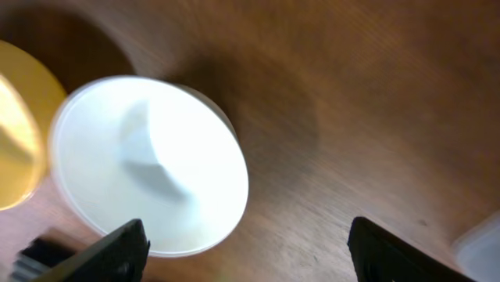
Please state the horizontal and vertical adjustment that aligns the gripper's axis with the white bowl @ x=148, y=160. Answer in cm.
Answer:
Left by 8.2 cm, then down by 3.2 cm.
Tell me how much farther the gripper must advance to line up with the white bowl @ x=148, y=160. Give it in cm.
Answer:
10.7 cm.
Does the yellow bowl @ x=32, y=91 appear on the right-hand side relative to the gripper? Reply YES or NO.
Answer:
NO.
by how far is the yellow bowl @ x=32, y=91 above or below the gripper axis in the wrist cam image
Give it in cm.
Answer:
Up by 3.3 cm.
